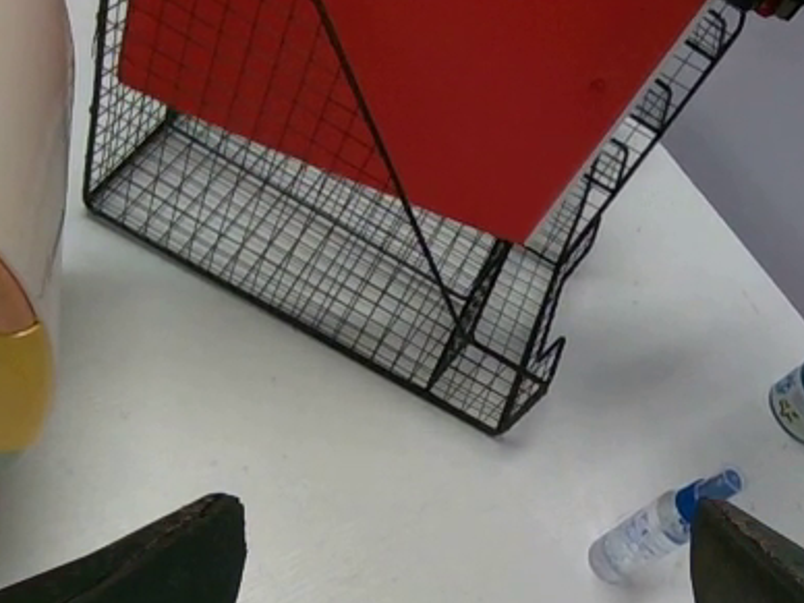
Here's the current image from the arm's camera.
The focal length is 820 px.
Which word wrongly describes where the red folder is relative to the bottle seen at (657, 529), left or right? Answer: right
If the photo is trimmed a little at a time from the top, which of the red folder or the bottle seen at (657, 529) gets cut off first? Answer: the red folder
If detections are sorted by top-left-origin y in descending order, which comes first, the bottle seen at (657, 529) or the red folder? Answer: the bottle
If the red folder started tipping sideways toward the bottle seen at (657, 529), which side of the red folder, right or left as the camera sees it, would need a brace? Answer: right
